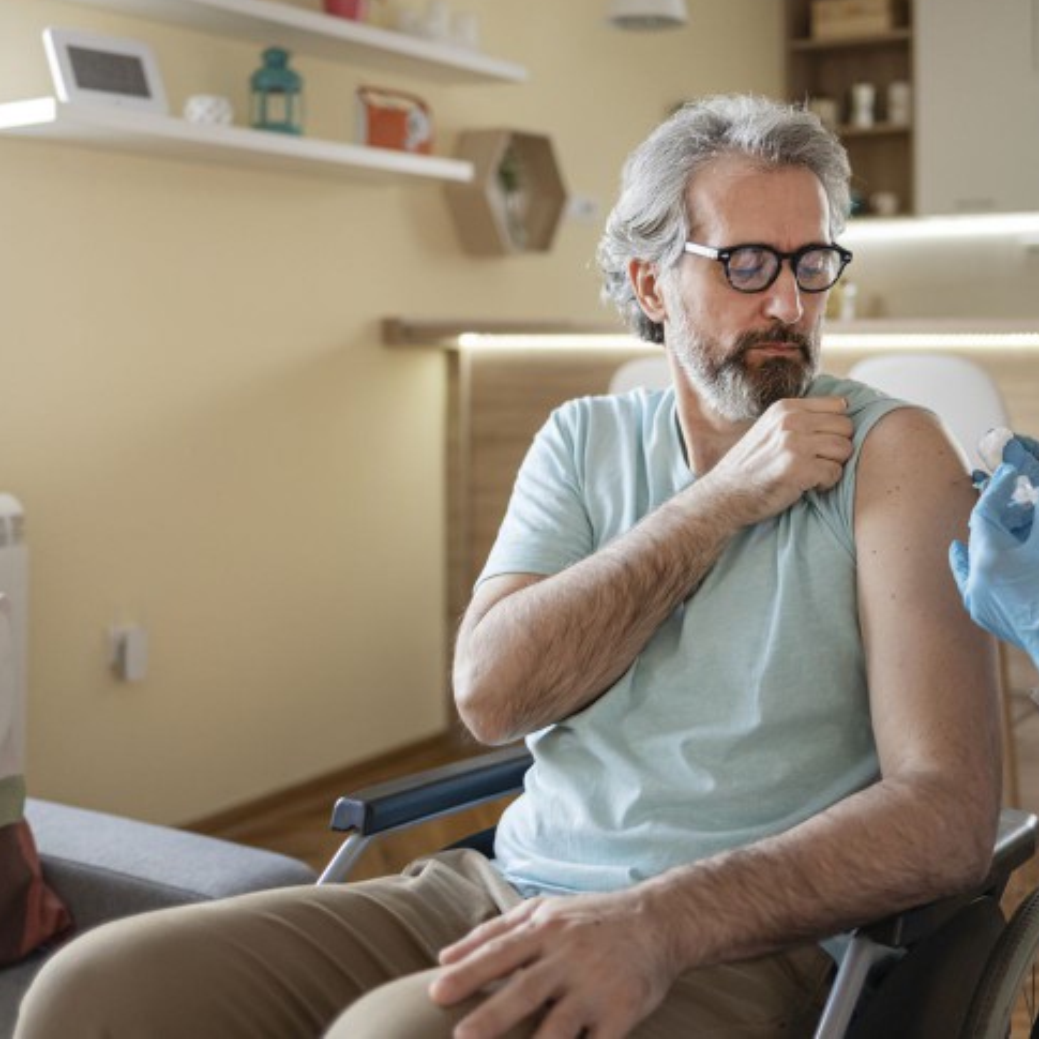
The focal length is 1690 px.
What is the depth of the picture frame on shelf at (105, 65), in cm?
324.4
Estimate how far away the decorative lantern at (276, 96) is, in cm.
369.1
